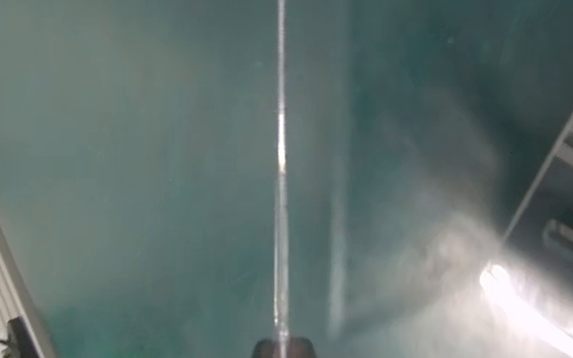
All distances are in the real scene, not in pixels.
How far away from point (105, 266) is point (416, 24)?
24.2 centimetres

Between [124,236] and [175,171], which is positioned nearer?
[175,171]

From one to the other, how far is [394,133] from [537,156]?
0.035 metres

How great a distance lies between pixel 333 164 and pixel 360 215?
0.016 metres

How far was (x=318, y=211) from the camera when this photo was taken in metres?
0.154

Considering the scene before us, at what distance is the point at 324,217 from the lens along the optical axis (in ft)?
0.500

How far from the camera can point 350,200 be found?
14.3 cm

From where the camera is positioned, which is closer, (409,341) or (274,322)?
(409,341)

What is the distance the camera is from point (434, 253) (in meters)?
0.127

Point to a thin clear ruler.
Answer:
(281, 89)

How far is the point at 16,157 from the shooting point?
41.6 cm

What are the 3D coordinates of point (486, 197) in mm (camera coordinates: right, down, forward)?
(45, 3, 113)

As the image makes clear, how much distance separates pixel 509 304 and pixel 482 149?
0.032 meters

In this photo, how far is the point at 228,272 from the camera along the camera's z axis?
0.199 meters

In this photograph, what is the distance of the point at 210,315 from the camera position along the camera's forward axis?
214 mm

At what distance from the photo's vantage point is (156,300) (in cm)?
25.3

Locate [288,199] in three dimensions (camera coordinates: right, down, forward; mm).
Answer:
(1, 5, 163)

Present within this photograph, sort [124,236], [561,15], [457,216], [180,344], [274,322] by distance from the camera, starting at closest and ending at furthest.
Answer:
[561,15] < [457,216] < [274,322] < [180,344] < [124,236]
